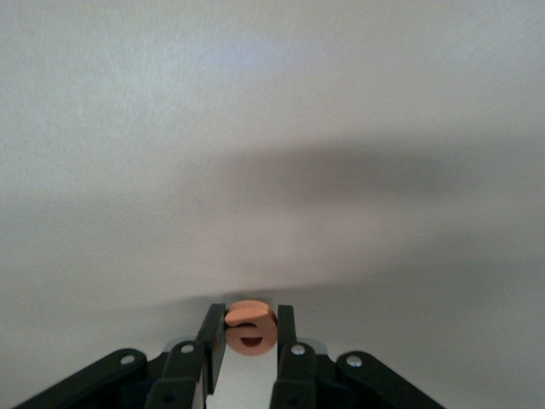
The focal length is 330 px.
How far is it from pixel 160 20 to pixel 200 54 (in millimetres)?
23

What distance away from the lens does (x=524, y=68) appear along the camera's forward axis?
0.15 m

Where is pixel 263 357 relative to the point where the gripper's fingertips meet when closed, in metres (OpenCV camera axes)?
(0.005, 0.026, 0.021)

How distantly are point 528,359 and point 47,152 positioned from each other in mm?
277

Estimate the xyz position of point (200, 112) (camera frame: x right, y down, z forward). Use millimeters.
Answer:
(-35, -44, 155)

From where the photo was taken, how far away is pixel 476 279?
17.0 centimetres

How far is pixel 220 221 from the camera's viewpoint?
16.7 cm

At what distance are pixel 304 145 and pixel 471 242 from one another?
0.10 meters

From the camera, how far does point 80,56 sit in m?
0.15

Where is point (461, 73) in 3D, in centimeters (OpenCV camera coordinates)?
(8.4, -6.0, 14.7)

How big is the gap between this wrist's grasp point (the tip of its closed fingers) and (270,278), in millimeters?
25

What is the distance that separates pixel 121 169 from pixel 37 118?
0.152ft

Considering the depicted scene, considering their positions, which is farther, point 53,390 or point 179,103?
point 179,103

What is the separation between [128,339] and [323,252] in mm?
121

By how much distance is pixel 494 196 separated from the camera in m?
0.16

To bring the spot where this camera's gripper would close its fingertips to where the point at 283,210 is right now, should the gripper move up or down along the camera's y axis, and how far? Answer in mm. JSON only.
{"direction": "up", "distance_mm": 57}

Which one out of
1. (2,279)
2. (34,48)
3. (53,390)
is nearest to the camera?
(53,390)

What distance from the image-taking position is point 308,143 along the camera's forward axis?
15.7cm

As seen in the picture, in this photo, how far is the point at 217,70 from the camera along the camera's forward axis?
0.494ft

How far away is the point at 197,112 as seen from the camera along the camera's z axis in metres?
0.15

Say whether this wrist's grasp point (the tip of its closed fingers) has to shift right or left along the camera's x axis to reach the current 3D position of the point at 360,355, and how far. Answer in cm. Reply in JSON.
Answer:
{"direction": "right", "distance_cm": 4.0}

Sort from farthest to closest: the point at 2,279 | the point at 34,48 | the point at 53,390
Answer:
the point at 2,279
the point at 34,48
the point at 53,390

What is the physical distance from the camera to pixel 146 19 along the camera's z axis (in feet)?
0.48

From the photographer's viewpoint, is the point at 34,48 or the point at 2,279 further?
the point at 2,279

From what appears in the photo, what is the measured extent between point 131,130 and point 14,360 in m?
0.15

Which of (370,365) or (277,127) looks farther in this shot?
(277,127)

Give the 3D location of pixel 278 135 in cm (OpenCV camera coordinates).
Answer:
(0.2, -3.3, 15.7)
